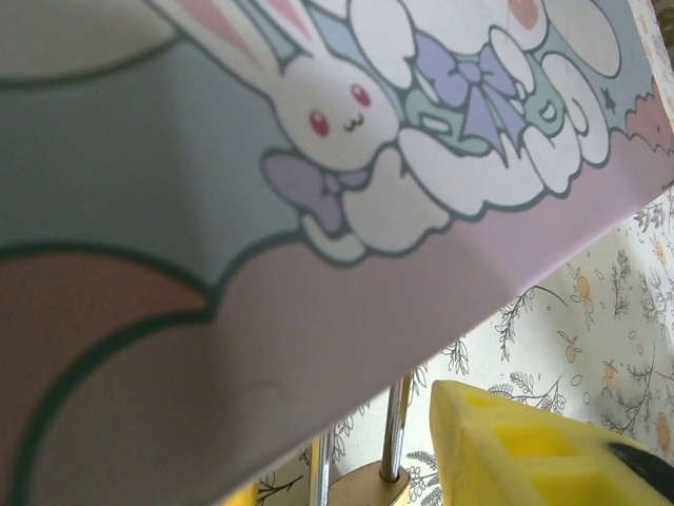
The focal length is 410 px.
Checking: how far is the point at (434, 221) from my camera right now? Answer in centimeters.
6.1 centimeters, roughly.
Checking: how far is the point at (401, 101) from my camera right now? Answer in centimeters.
6.3 centimeters, roughly.
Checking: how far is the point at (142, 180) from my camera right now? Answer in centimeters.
4.5 centimeters, roughly.
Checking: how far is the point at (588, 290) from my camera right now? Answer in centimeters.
22.1 centimeters, roughly.
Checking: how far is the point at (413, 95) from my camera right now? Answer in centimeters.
6.4 centimeters, roughly.
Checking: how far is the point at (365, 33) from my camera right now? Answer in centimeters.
6.1 centimeters, roughly.
